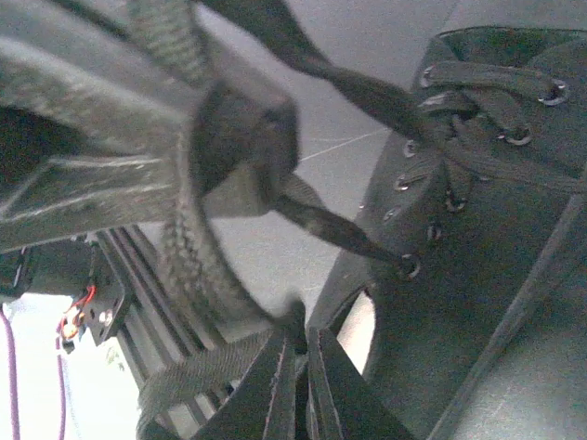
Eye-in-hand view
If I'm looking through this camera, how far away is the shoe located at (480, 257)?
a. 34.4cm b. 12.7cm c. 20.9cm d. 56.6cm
b. 12.7cm

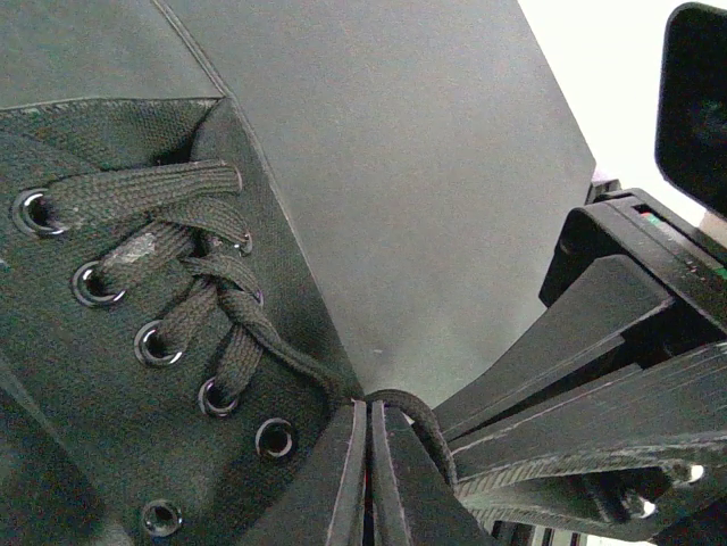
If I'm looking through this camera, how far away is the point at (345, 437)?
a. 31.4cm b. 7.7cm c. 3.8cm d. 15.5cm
b. 7.7cm

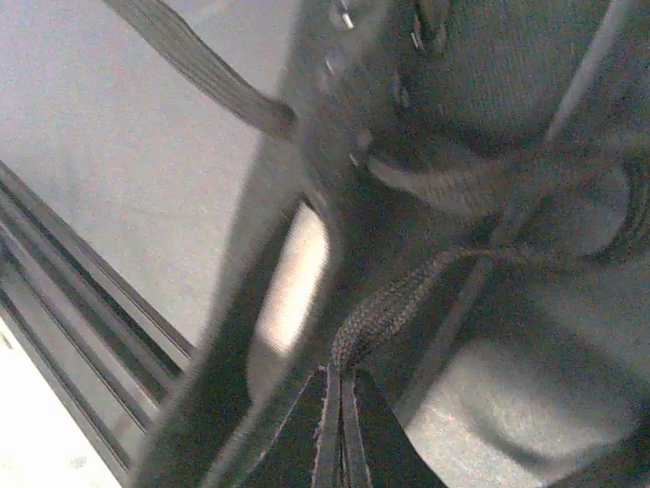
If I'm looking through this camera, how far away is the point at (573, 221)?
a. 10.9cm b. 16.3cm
a. 10.9cm

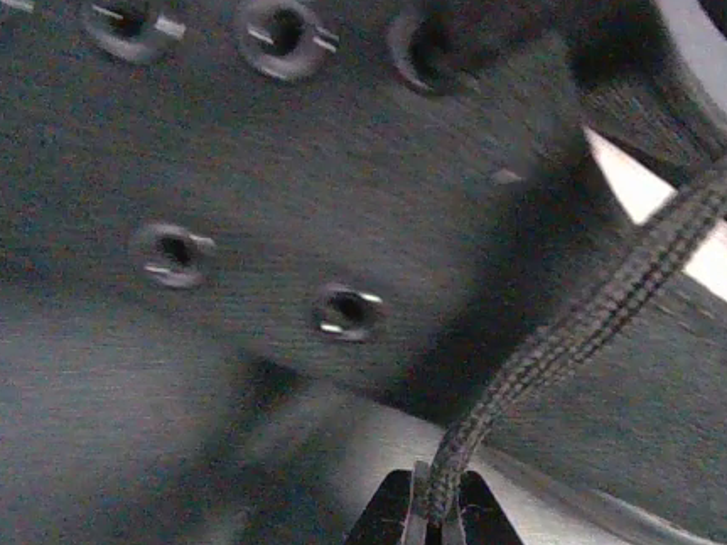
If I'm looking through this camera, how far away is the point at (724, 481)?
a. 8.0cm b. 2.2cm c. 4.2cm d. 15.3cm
a. 8.0cm

